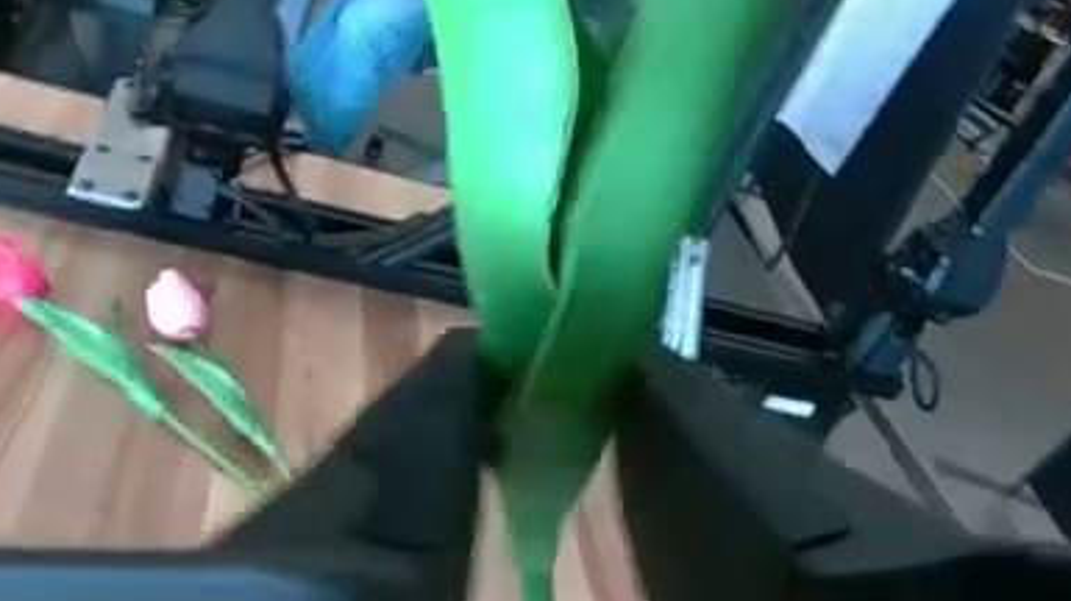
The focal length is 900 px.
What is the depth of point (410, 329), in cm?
66.6
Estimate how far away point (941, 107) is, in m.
2.371
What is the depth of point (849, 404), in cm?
81.8
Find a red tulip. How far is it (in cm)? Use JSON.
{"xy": [12, 268], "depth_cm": 53.7}
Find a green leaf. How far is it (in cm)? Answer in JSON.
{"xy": [204, 374], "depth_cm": 53.7}
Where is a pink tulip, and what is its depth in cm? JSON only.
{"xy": [173, 299], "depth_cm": 56.4}
